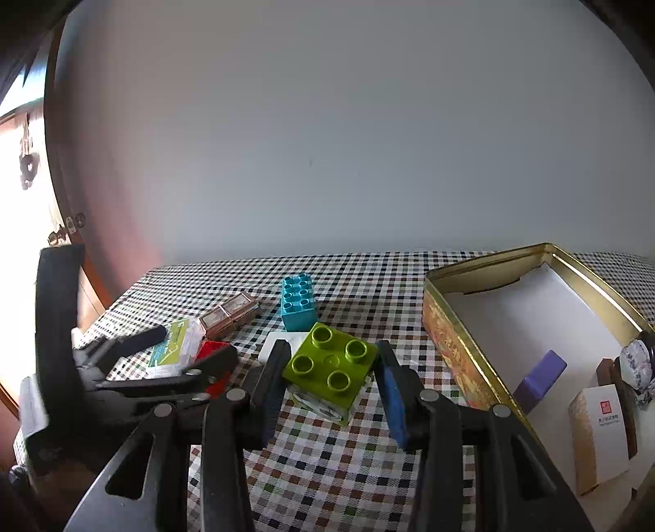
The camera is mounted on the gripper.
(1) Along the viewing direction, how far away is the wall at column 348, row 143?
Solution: 315 mm
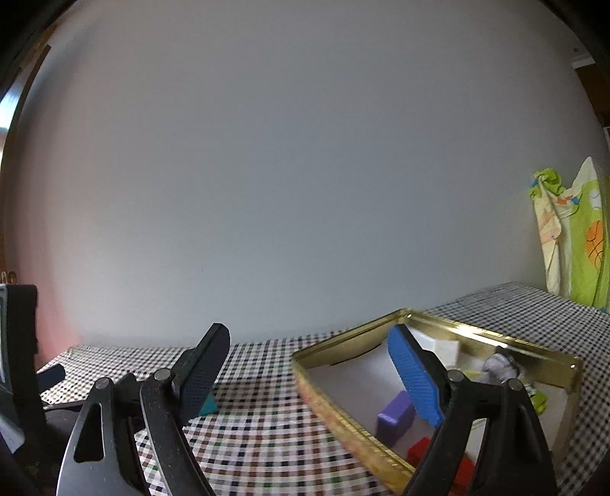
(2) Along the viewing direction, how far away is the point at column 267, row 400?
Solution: 277 mm
